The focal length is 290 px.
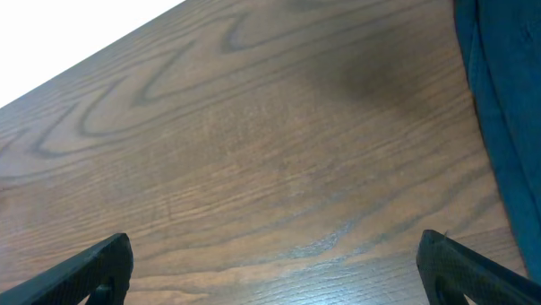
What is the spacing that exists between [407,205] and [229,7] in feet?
0.95

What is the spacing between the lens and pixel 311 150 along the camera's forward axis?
0.28m

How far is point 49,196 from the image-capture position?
1.323 feet

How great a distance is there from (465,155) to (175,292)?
12.01 inches

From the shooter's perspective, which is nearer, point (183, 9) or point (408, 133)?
point (408, 133)

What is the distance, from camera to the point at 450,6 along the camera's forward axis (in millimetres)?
254

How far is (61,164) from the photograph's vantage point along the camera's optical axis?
40.5 cm

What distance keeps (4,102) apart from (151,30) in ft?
0.96

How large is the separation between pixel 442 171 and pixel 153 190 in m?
0.30

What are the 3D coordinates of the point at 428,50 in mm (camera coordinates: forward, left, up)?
(255, -141, 90)

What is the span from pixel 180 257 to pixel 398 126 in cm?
25.5

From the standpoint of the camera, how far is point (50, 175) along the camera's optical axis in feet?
1.34

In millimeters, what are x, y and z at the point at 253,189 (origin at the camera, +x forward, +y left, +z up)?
(294, 18, -37)

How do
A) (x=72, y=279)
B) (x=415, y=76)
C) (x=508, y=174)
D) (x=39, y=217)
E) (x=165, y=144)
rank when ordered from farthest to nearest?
(x=39, y=217) → (x=165, y=144) → (x=415, y=76) → (x=508, y=174) → (x=72, y=279)

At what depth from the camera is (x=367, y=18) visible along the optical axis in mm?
280

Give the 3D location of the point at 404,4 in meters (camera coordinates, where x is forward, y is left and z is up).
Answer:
(0.269, -0.126, 0.139)

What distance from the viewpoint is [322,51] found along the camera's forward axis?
291 millimetres

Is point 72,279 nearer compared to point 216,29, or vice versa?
point 72,279

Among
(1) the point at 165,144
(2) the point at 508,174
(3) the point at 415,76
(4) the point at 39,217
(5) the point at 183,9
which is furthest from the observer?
(4) the point at 39,217

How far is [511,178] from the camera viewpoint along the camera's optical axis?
21.5cm

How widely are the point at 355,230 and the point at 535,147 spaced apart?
14.7cm

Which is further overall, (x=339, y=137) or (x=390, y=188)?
(x=339, y=137)

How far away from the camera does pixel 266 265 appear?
0.28 meters
